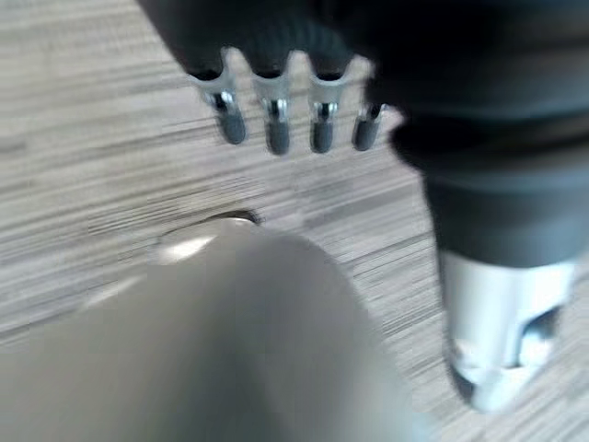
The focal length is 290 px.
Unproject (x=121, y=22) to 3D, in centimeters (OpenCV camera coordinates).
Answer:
(-30.8, -37.0, 49.4)

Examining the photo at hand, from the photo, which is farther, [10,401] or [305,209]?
[305,209]

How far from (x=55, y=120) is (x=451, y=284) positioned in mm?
636

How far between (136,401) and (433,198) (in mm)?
145

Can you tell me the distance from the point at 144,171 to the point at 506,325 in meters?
0.58

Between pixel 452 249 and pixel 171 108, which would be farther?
pixel 171 108

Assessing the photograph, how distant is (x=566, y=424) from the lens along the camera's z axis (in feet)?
3.33

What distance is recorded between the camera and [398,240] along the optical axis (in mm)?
731

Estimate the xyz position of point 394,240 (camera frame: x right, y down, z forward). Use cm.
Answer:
(23.6, 0.8, 72.7)

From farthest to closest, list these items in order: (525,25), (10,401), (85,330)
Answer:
(85,330)
(10,401)
(525,25)

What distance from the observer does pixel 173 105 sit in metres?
0.54

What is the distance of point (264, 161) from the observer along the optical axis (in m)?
0.60

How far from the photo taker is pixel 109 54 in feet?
1.63

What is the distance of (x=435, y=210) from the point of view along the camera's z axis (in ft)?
0.25

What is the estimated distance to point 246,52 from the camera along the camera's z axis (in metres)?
0.09

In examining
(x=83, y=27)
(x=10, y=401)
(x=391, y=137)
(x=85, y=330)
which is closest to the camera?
(x=391, y=137)

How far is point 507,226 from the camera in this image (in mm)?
66

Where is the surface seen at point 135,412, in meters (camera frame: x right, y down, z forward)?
(-0.071, 0.075, 0.124)

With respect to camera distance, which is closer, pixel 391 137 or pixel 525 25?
pixel 525 25

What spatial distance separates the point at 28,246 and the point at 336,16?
63.0cm

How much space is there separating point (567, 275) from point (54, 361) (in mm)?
205

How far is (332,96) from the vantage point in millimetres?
130
